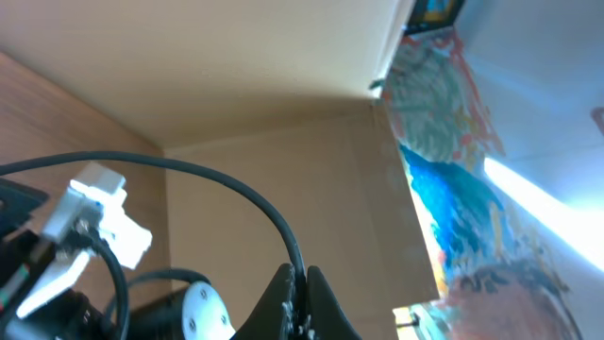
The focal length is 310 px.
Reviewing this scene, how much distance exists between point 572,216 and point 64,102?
2885 mm

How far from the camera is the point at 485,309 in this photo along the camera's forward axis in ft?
7.084

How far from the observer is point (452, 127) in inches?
104.18

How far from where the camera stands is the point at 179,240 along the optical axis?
98.4 centimetres

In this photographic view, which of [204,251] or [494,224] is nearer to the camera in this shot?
[204,251]

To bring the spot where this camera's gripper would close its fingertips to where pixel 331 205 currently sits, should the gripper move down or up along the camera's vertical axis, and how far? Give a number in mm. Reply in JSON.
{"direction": "down", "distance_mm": 75}

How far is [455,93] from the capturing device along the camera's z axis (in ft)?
8.980

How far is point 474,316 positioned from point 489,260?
42.3cm

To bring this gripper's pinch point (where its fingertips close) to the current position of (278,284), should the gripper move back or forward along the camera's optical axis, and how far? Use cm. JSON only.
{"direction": "back", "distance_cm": 1.9}

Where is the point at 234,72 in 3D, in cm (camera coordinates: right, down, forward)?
(-16.6, -24.0, 74.4)

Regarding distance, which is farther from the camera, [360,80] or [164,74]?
[360,80]

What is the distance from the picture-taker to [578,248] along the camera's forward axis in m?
2.126

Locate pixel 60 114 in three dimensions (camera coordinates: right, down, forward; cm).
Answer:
(-51.1, -11.9, 64.1)

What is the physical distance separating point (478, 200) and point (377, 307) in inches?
76.46

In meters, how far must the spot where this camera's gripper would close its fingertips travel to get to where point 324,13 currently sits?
0.640

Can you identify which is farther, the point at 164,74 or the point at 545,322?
the point at 545,322

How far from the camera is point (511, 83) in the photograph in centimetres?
262.8

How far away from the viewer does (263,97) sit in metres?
0.880

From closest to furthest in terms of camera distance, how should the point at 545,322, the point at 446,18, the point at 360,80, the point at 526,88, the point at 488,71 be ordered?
the point at 360,80, the point at 545,322, the point at 526,88, the point at 488,71, the point at 446,18

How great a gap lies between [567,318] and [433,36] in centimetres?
253.7

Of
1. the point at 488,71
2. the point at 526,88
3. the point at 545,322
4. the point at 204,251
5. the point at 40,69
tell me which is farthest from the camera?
the point at 488,71

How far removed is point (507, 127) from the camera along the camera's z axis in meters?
2.551

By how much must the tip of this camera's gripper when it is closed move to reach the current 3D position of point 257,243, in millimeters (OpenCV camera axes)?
(-141, 191, 861)

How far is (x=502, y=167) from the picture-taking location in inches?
96.42

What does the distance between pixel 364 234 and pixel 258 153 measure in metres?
0.437

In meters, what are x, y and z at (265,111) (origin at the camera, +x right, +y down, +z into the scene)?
(-0.116, -0.185, 0.958)

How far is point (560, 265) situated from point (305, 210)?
227.9 centimetres
